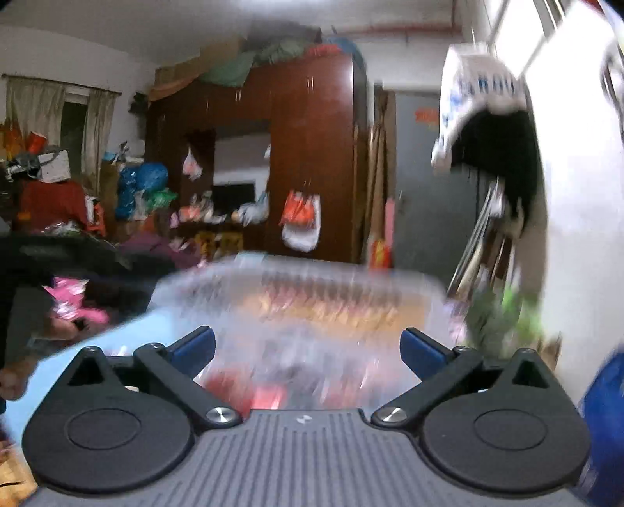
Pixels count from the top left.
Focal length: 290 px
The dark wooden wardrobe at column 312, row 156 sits 94.7in from the camera.
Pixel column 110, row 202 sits 115.2in from the camera.
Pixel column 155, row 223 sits 111.8in from the camera.
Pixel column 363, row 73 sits 95.4in from the camera.
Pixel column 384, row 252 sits 99.3in from the camera.
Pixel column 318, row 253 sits 99.2in from the camera.
